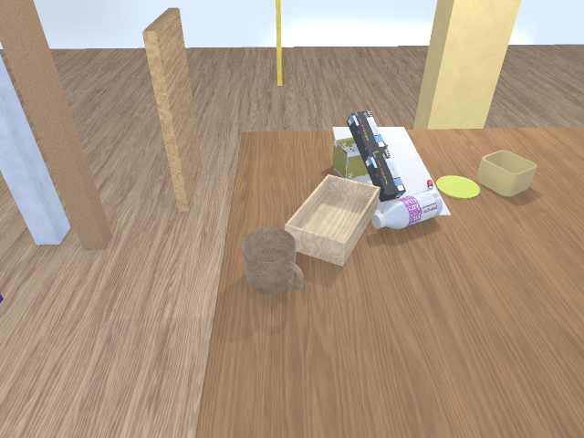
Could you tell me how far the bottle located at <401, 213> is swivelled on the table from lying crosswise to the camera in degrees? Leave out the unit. 27
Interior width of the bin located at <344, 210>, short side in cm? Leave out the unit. 11.1
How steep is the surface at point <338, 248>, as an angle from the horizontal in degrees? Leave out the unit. 90
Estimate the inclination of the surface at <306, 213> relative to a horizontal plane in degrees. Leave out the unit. 88
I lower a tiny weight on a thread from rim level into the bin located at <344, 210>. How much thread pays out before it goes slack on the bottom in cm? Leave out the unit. 5.0
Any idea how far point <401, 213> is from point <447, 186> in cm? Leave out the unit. 23.6
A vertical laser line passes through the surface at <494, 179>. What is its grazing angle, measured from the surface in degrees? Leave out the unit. 0
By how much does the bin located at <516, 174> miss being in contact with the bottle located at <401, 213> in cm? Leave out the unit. 19.9
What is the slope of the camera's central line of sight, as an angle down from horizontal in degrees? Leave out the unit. 37
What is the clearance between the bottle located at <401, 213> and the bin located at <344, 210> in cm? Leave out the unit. 0.9
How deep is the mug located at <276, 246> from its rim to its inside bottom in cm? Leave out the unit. 7.7
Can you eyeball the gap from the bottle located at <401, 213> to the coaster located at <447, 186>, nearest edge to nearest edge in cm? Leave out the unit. 8.8
